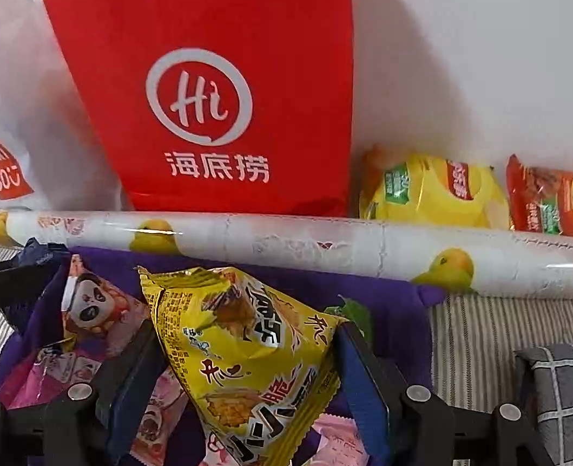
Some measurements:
Depth check: is point (204, 10) in front of point (508, 200) from the camera's point of view? Return a boolean.
=> true
point (328, 463) or point (217, 190) nearer to camera
=> point (328, 463)
the depth at point (218, 65)?
=> 202 millimeters
